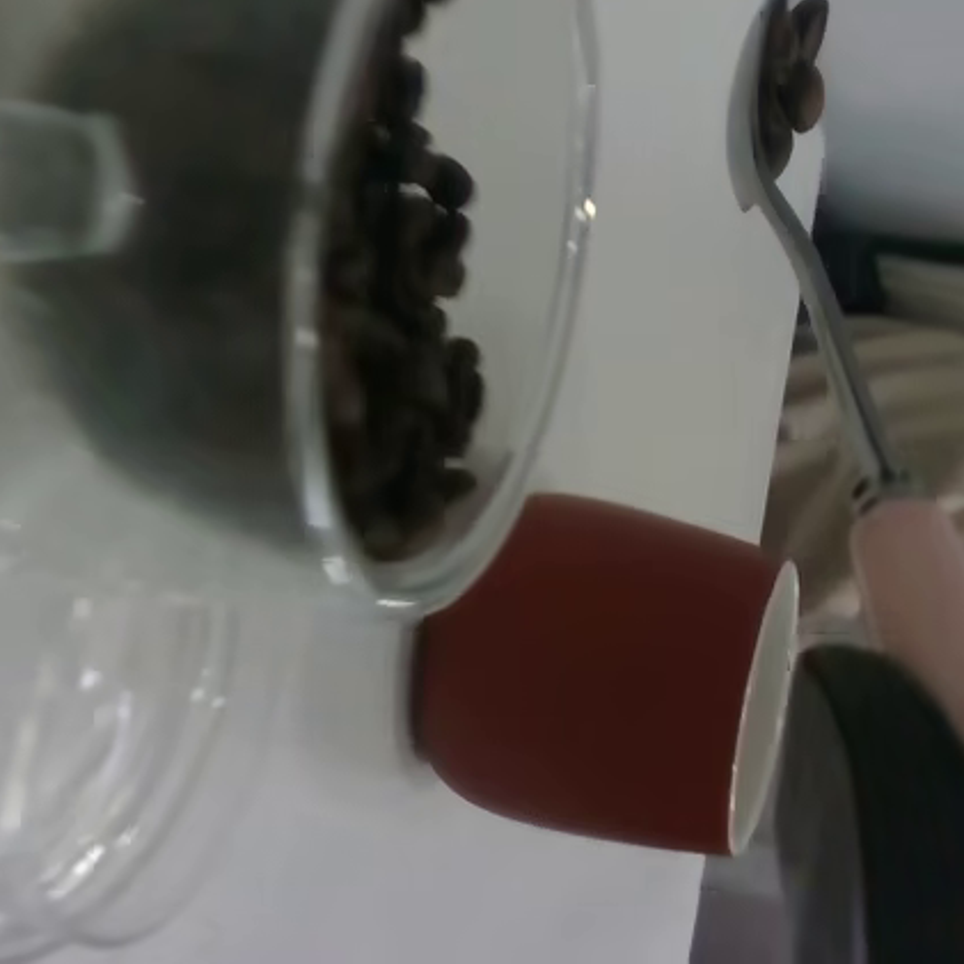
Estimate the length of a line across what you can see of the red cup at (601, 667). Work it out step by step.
Real size ≈ 8.8 cm
Opposite edges: (572, 832), (631, 508)
Size in pixels = √((631 − 572)² + (832 − 508)²) = 329 px
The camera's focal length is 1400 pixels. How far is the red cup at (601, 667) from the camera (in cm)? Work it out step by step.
Depth = focal length × real size / size in pixels = 1400 × 8.8 / 329 = 37.4 cm
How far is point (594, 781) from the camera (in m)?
0.355
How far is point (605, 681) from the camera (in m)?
0.354
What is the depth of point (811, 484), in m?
1.404
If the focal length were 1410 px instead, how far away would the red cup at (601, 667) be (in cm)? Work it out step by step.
Depth = focal length × real size / size in pixels = 1410 × 8.8 / 329 = 37.7 cm
